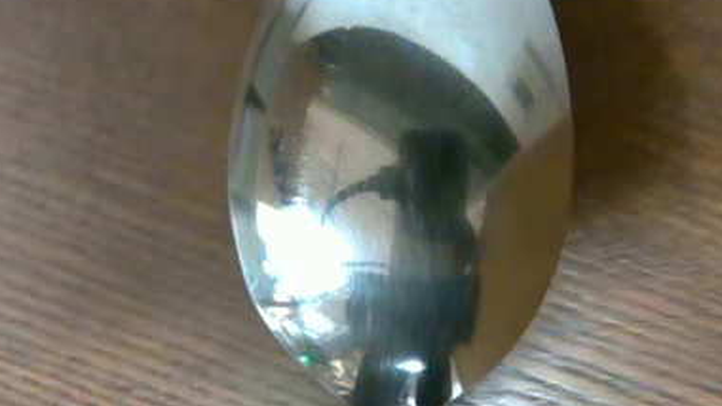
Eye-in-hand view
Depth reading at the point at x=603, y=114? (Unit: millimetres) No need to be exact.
About 84 mm.
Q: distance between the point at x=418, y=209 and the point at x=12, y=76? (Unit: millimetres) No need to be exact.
About 60 mm.
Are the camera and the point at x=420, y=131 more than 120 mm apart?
No.
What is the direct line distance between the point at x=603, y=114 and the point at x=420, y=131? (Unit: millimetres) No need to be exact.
About 28 mm.
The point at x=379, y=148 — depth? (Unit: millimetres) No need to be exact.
About 76 mm.
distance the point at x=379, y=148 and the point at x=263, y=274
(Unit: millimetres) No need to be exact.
About 24 mm.
